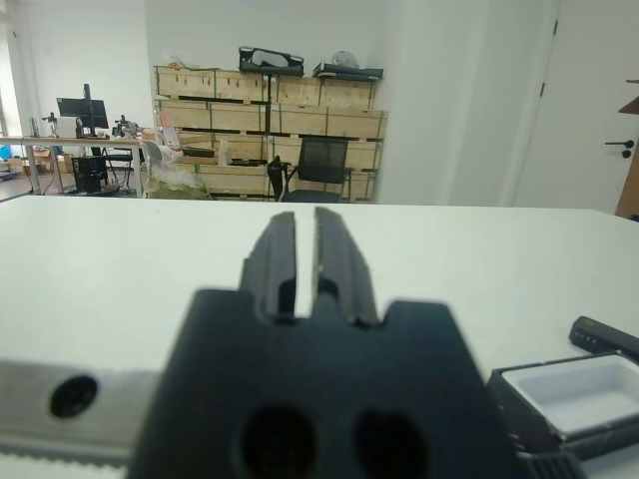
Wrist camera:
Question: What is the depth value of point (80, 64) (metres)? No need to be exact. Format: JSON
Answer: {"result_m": 2.9}

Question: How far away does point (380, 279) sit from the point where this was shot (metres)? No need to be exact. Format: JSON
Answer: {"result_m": 0.3}

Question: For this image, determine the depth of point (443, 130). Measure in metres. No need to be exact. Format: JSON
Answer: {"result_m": 2.3}

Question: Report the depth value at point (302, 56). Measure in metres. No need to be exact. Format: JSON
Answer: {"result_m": 2.5}

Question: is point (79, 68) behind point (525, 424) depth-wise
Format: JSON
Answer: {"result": true}

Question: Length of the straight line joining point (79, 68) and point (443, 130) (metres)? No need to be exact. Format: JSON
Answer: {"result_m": 3.5}

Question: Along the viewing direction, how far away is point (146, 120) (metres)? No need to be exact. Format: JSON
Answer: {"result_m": 3.0}

